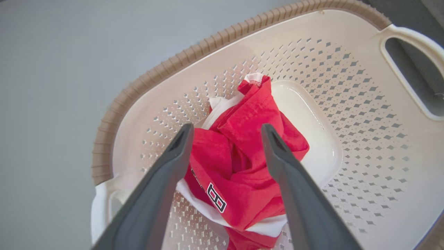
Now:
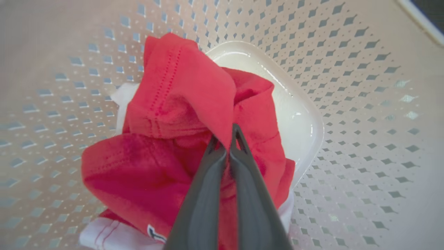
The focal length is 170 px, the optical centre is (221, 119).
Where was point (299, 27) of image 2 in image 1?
[339, 83]
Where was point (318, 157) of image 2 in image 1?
[334, 179]
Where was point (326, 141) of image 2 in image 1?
[342, 168]
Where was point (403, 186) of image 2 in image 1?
[391, 202]
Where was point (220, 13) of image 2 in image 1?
[287, 63]
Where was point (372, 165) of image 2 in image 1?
[373, 188]
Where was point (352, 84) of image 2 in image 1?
[369, 129]
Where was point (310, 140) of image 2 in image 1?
[330, 165]
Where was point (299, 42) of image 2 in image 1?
[337, 92]
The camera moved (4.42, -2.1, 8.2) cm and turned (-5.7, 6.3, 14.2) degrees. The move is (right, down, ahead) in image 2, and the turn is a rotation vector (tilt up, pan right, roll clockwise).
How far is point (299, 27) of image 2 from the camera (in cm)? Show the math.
Match in image 1: (339, 83)
Lens distortion: small
Without the rotation = (339, 83) rotated by (5.7, -6.3, -14.2) degrees = (303, 43)
Parallax in y = 43 - 27 = 16 px
Pixels from centre = 43 - 119 = -76 px
Depth = (focal length * move down - pixels from centre * move ahead) / parallax = (170 * (-2.1) - (-76) * 8.2) / 16 = (-357 - (-623.2)) / 16 = 266.2 / 16 = 16.6 cm
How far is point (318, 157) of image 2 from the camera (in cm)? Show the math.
Match in image 1: (334, 179)
Lens distortion: small
Without the rotation = (334, 179) rotated by (5.7, -6.3, -14.2) degrees = (315, 133)
Parallax in y = 133 - 157 = -24 px
Pixels from centre = 133 - 119 = 14 px
Depth = (focal length * move down - pixels from centre * move ahead) / parallax = (170 * (-2.1) - 14 * 8.2) / (-24) = (-357 - 114.8) / (-24) = -471.8 / (-24) = 19.7 cm
